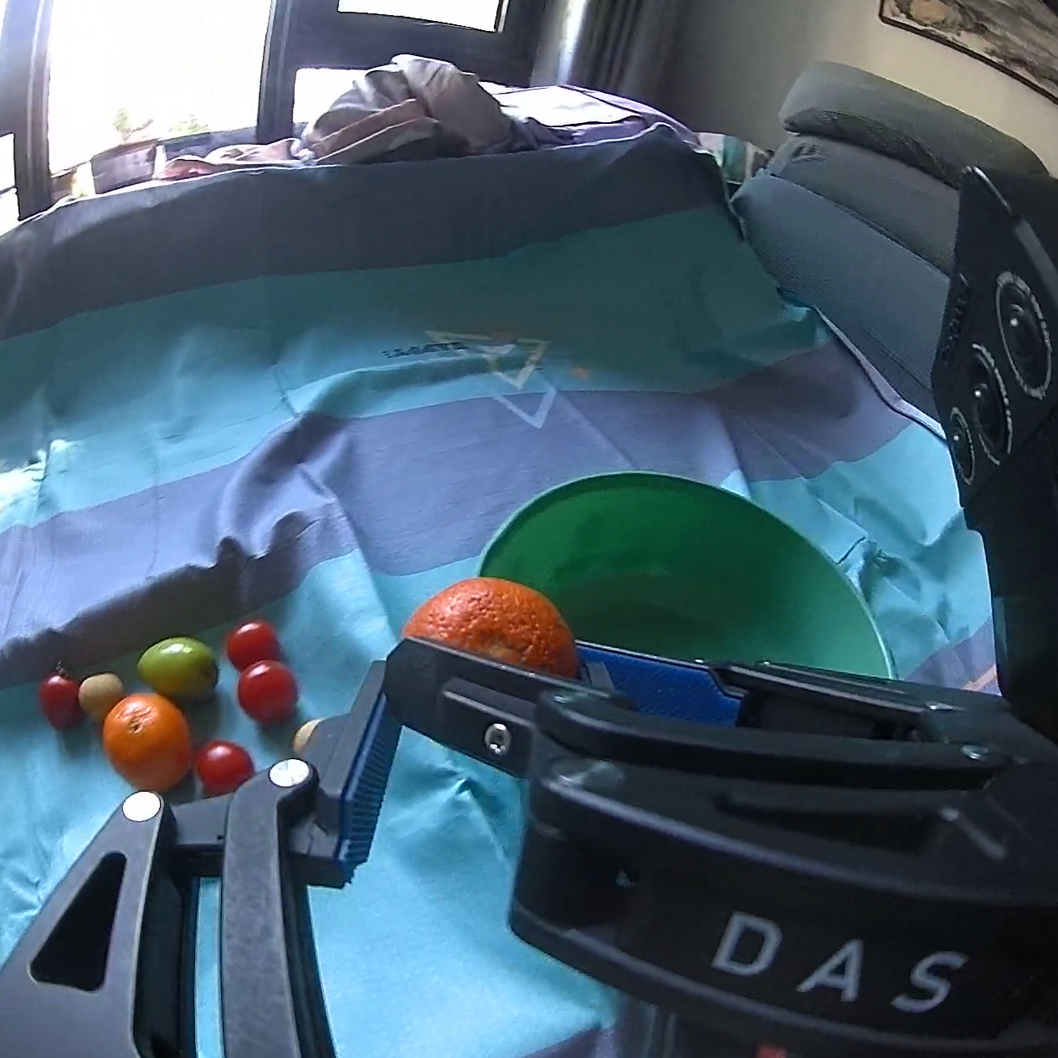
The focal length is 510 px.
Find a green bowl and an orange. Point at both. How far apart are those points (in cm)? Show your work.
Green bowl: pixel (649, 564), depth ≈ 28.3 cm
Orange: pixel (490, 618), depth ≈ 10.8 cm
Gap in the image plane ≈ 8.8 cm
Depth gap = 28.3 − 10.8 = 17.5 cm
Straight-line distance = √(gap in the image plane² + depth gap²) = √(8.8² + 17.5²) = 19.6 cm
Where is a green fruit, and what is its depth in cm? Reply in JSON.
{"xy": [174, 666], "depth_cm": 20.7}
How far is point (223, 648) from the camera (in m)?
0.244
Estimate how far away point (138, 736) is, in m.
0.170
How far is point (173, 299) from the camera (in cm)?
40.2
